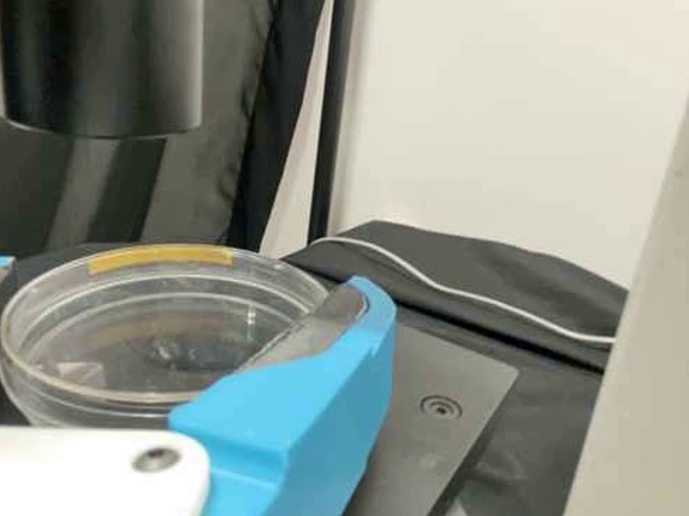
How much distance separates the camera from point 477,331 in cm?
63.1

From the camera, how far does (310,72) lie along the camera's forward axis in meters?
0.98

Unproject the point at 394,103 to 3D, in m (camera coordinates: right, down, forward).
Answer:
(0.075, -0.235, 0.962)

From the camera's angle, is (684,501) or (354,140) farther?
(354,140)

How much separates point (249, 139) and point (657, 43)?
2.004ft

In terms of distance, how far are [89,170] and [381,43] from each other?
0.47m

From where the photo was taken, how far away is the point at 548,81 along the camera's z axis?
83.6 centimetres

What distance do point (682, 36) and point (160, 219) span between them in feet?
2.42

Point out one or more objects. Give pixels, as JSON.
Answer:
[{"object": "clear petri dish", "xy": [167, 337]}]

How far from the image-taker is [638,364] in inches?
3.72

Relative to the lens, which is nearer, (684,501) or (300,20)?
(684,501)

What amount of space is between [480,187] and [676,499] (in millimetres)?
850

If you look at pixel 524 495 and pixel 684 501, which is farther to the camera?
pixel 524 495

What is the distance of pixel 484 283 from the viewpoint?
0.72 m

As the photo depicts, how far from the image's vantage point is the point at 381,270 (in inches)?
28.72

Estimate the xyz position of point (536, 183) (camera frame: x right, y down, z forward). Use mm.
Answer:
(267, -104, 876)

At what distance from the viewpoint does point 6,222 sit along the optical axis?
0.68 metres

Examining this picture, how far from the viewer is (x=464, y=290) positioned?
2.298ft
